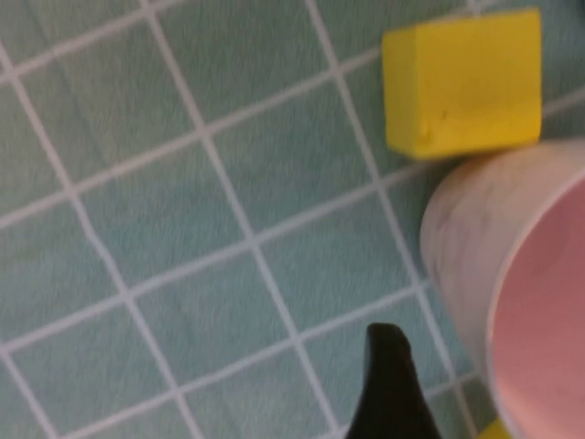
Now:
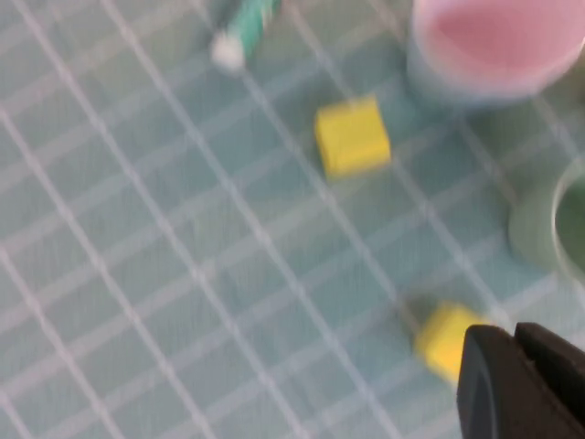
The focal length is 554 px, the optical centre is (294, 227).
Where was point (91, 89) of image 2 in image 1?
out of view
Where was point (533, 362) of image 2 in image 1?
on the gripper
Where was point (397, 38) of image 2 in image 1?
out of view
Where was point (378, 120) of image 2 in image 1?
[532, 63]
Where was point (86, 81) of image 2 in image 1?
out of view
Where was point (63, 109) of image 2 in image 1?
out of view
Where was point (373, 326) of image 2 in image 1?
hidden
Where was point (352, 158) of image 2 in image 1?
[462, 133]
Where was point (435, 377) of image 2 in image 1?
out of view
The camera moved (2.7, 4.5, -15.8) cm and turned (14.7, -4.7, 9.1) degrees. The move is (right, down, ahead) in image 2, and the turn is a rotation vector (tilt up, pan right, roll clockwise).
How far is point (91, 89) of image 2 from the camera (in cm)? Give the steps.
Same point in image 1: out of view, so can't triangulate
Depth ≈ 36.8 cm
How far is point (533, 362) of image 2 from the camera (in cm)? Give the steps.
Same point in image 1: it moves with the camera, so can't triangulate
Depth ≈ 9.7 cm
